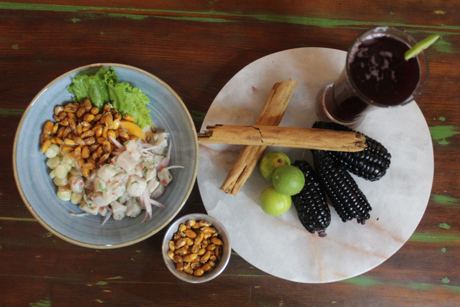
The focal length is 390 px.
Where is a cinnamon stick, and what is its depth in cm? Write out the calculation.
Position in the image: (284, 137)
Endpoints: (200, 133), (365, 141)
Apparent span = √((365 - 200)² + (141 - 133)²) = 165 px
Actual span ≈ 21.4 cm
Depth = focal length · actual span / apparent span = 390 · 21.4 / 165 = 50.6 cm
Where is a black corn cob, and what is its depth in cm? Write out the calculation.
Position in the image: (361, 159)
Endpoints: (314, 123), (386, 172)
Apparent span = √((386 - 314)² + (172 - 123)²) = 87 px
Actual span ≈ 11.5 cm
Depth = focal length · actual span / apparent span = 390 · 11.5 / 87 = 51.6 cm
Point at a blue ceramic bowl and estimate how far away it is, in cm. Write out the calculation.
Position in the image: (61, 209)
Endpoints: (21, 195), (194, 128)
Apparent span = √((194 - 21)² + (195 - 128)²) = 186 px
Actual span ≈ 23.1 cm
Depth = focal length · actual span / apparent span = 390 · 23.1 / 186 = 48.4 cm
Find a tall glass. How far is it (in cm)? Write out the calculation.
Position in the image: (374, 77)
Endpoints: (320, 119), (415, 43)
Apparent span = √((415 - 320)² + (119 - 43)²) = 122 px
Actual span ≈ 14.7 cm
Depth = focal length · actual span / apparent span = 390 · 14.7 / 122 = 47.0 cm
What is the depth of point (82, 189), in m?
0.49
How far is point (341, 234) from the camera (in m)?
0.54
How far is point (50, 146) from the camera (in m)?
0.49
